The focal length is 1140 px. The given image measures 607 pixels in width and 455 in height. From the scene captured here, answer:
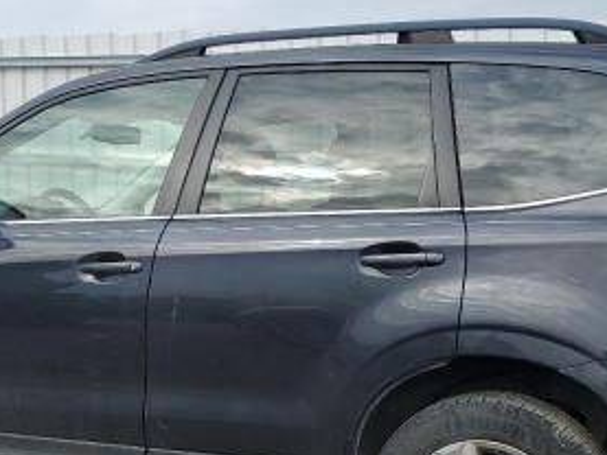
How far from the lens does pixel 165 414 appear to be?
12.2 ft

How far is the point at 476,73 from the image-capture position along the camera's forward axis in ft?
11.8

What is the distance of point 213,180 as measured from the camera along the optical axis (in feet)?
12.5

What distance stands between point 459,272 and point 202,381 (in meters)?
0.92

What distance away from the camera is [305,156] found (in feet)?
12.2

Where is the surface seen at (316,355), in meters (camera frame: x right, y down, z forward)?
(0.04, 0.39, 3.48)

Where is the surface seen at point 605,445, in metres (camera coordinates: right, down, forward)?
(0.88, 0.64, 3.36)

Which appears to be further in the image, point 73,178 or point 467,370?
point 73,178

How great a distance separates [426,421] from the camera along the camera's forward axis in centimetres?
334

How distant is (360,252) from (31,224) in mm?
1288

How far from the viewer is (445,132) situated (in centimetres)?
356

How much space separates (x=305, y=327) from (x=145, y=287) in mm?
591

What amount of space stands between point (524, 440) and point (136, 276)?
1373 millimetres

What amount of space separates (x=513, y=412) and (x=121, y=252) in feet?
4.61

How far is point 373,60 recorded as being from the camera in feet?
12.3

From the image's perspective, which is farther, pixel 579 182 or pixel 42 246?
pixel 42 246

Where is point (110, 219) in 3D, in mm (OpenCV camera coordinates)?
(-662, -26, 3918)

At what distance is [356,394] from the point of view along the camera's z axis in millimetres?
3424

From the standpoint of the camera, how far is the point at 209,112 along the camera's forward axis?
390 centimetres

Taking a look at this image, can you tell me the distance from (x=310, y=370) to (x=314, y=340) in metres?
0.10
